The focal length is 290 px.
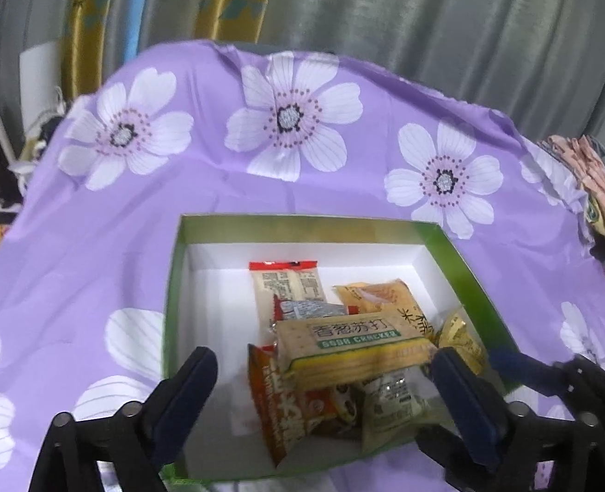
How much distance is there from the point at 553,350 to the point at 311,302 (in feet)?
1.172

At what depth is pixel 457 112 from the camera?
40.1 cm

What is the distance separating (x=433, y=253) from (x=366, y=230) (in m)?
0.090

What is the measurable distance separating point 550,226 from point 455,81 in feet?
2.018

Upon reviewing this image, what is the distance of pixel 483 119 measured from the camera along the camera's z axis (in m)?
0.399

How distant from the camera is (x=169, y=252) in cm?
27.6

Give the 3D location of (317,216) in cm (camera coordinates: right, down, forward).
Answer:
(1.4, -2.7, 25.8)

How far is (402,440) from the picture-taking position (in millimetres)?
154

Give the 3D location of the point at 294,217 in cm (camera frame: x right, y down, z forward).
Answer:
(-0.7, -2.6, 25.2)

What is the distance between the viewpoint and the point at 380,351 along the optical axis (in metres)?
0.170

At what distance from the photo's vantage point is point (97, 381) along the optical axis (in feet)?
0.540

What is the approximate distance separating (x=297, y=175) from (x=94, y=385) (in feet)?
1.371

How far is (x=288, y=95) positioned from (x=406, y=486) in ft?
1.667

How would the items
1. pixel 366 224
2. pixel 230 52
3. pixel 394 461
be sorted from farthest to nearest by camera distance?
pixel 230 52 → pixel 366 224 → pixel 394 461

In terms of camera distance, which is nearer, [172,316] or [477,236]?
[172,316]

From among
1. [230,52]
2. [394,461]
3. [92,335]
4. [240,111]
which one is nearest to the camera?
[394,461]

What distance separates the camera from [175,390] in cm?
7.6

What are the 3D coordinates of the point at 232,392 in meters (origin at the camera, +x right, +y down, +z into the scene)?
(-0.056, 0.110, 0.193)

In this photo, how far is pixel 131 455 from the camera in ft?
0.152

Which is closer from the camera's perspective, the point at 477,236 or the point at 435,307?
the point at 435,307

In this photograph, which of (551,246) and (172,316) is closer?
(172,316)

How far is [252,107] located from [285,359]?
1.212 feet

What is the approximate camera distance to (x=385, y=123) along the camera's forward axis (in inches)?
17.08
